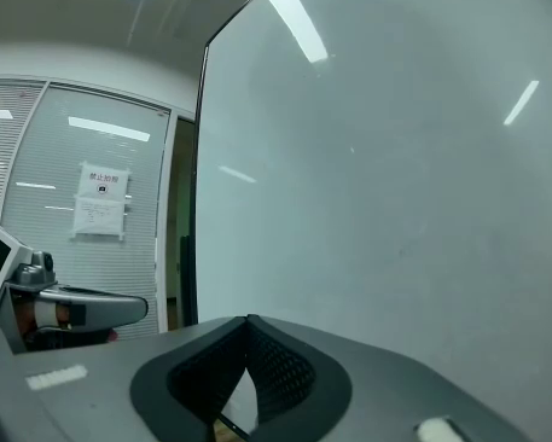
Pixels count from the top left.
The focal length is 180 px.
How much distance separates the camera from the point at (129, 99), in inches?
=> 41.9 in
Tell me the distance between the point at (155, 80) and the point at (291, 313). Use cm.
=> 208.8 cm
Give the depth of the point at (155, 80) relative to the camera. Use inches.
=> 48.8 in
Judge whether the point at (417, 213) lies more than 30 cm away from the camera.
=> No
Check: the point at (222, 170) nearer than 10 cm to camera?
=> No
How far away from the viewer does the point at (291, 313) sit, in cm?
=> 16.5 cm
